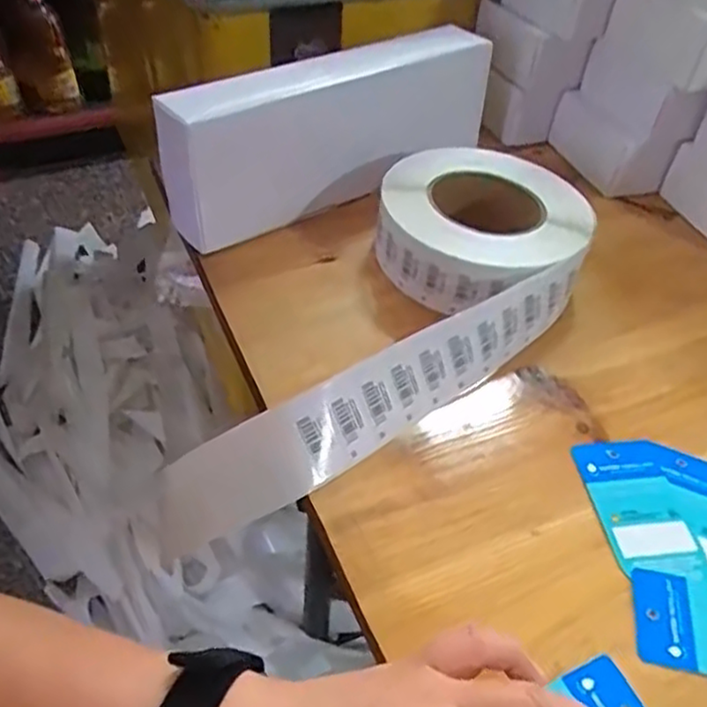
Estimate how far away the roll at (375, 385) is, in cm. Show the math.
Edges: (157, 518), (568, 302)
Physical size ≈ 29.5 cm
Size in pixels = √((568 - 157)² + (518 - 302)²) = 464 px
Focal length ≈ 700 px
Distance = focal length × physical size / size in pixels = 700 × 29.5 / 464 = 44.5 cm
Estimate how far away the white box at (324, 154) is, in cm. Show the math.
Edges: (161, 176), (484, 99)
Physical size ≈ 25.2 cm
Size in pixels = √((484 - 161)² + (176 - 99)²) = 332 px
Distance = focal length × physical size / size in pixels = 700 × 25.2 / 332 = 53.1 cm
